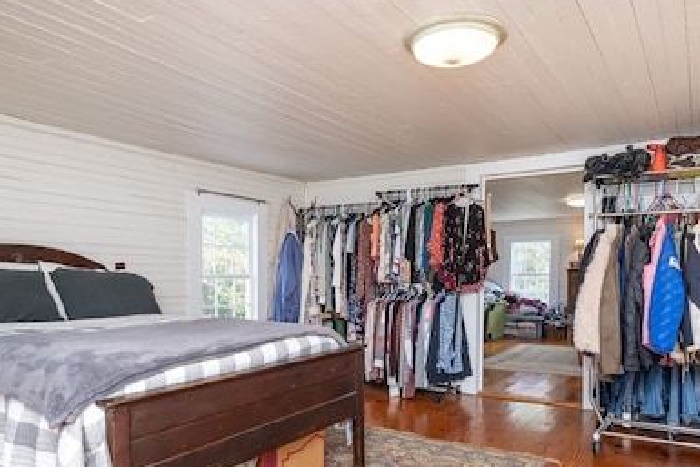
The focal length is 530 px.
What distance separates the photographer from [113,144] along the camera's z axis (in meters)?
4.20

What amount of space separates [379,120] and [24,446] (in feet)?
8.91

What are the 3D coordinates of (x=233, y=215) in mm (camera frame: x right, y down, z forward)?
(-1142, -163, 5229)

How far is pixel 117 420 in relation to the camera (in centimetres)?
173

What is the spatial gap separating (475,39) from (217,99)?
1.61 m

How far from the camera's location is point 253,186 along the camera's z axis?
213 inches

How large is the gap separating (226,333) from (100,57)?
1.48m

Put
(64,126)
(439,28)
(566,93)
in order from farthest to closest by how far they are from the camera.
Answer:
(64,126), (566,93), (439,28)

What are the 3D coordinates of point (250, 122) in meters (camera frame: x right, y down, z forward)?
(-0.68, -0.74, 3.69)

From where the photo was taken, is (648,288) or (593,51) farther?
(648,288)

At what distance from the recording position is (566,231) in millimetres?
9634

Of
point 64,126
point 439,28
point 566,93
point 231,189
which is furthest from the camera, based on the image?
point 231,189

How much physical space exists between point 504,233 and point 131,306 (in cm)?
799

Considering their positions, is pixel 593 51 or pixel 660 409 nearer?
pixel 593 51

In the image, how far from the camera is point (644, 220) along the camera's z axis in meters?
3.72

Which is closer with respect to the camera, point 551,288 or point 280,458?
point 280,458

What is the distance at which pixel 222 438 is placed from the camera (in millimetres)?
2117

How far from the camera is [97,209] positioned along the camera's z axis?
4.07 meters

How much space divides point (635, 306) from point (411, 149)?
2105 millimetres

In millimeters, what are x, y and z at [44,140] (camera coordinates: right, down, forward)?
(-2131, -634, 3767)

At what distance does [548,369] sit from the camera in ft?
19.3

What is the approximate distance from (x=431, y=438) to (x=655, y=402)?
153cm

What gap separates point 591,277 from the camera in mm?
3393
